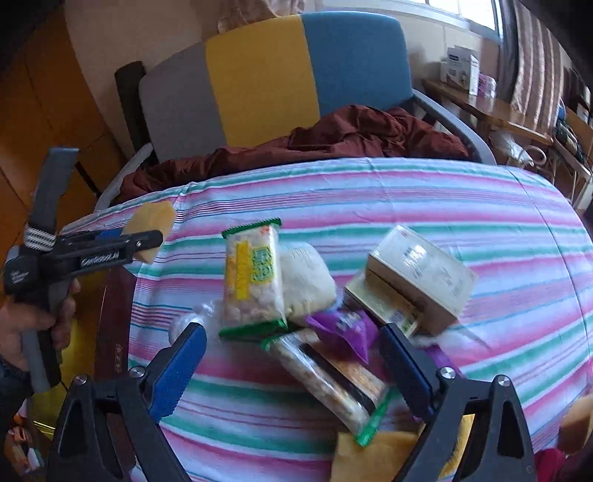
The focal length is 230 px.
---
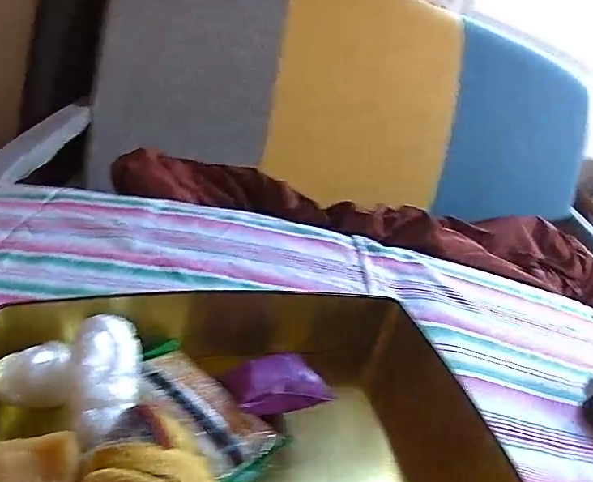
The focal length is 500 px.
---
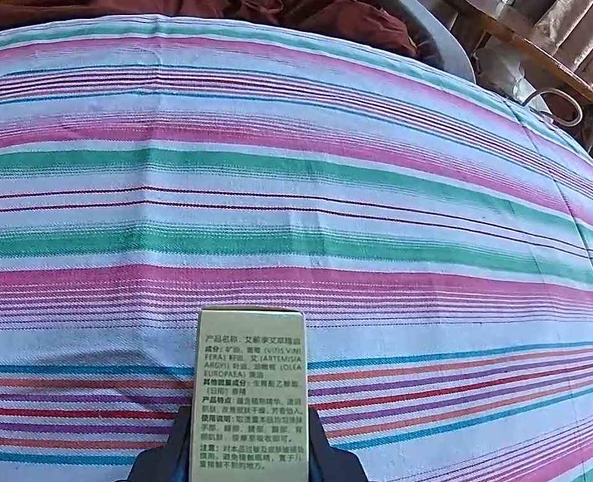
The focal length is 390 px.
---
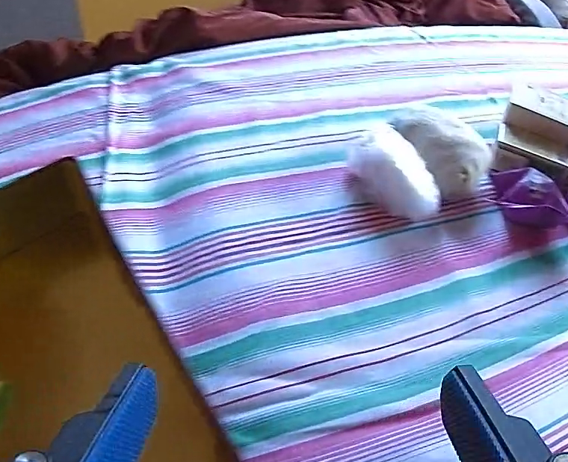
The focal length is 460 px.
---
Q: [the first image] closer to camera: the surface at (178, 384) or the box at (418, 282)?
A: The surface at (178, 384).
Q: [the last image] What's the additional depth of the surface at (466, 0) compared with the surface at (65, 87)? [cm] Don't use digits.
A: Twenty-four centimetres.
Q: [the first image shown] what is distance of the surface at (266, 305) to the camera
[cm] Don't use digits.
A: Seventeen centimetres.
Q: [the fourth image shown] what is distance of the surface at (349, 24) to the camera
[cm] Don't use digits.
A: Fifty centimetres.
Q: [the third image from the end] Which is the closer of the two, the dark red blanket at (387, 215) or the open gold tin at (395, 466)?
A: The open gold tin.
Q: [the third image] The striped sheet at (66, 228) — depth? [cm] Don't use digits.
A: Fourteen centimetres.
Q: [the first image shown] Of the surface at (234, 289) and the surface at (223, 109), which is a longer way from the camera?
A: The surface at (223, 109).
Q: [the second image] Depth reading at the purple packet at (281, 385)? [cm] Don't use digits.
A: Twenty-seven centimetres.
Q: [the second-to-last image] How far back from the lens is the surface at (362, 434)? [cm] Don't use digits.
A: Thirteen centimetres.
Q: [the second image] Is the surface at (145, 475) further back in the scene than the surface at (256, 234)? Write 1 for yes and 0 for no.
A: 0
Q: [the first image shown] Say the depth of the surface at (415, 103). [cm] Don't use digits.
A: Sixty-one centimetres.
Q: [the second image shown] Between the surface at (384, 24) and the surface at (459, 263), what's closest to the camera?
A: The surface at (459, 263).
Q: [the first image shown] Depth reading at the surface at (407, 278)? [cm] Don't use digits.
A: Seventeen centimetres.
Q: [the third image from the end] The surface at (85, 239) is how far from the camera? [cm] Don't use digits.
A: Forty-five centimetres.
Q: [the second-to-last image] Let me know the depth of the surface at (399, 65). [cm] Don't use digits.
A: Thirty centimetres.
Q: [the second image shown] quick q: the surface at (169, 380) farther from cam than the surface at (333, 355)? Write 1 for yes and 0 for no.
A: 0
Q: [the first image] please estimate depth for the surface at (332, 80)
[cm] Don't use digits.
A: Sixty-one centimetres.
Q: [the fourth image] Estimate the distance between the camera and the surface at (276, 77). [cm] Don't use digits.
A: Forty-one centimetres.
